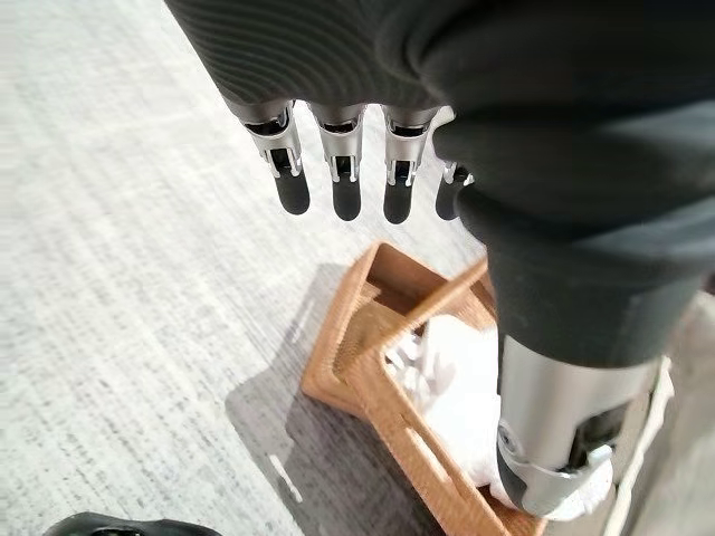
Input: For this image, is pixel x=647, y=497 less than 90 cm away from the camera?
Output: yes
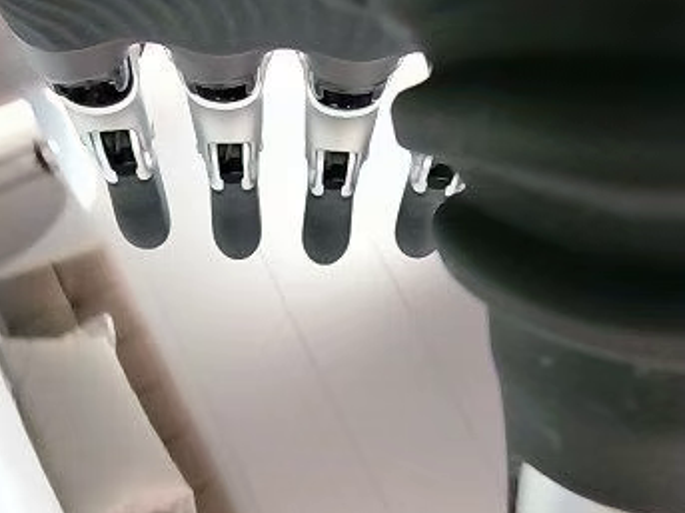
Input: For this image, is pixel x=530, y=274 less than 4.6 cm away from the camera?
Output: no
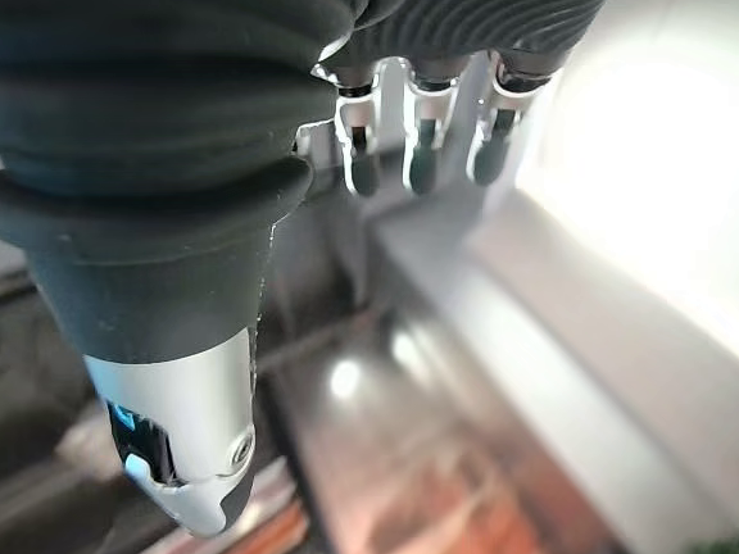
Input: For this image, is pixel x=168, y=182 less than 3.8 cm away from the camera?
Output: no
